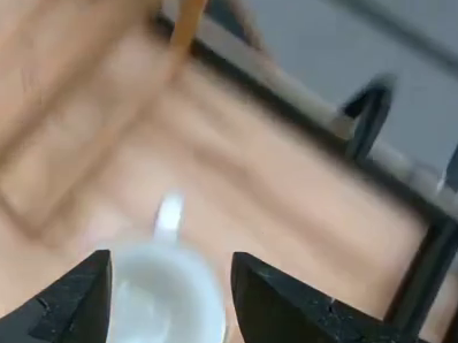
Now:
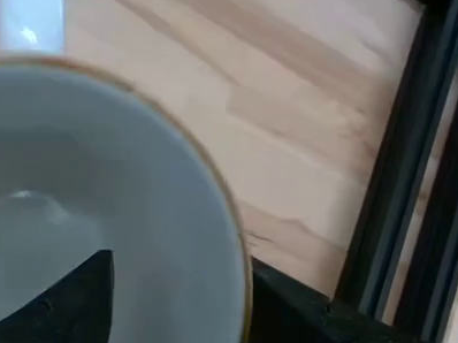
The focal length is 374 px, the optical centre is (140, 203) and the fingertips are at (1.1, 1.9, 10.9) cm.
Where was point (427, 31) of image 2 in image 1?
[424, 247]
